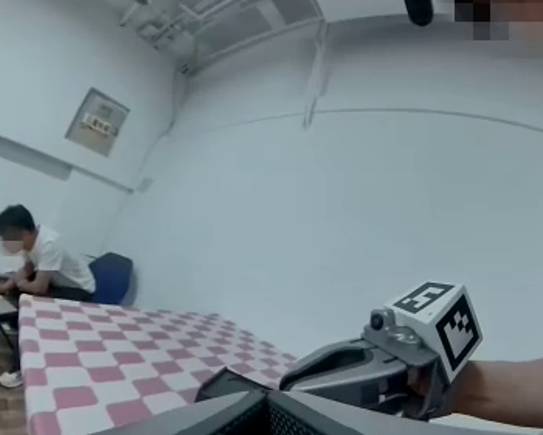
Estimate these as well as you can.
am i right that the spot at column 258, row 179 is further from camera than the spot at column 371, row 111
yes

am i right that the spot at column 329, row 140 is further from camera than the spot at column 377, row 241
yes

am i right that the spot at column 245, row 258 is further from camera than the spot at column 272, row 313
yes

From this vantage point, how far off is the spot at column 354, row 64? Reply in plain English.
From the lens, the spot at column 354, row 64 is about 1.46 m away.

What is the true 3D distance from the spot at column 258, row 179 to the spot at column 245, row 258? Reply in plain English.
Between the spot at column 258, row 179 and the spot at column 245, row 258, the distance is 0.51 m.

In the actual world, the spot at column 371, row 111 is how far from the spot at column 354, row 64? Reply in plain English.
The distance of the spot at column 371, row 111 from the spot at column 354, row 64 is about 0.48 m.

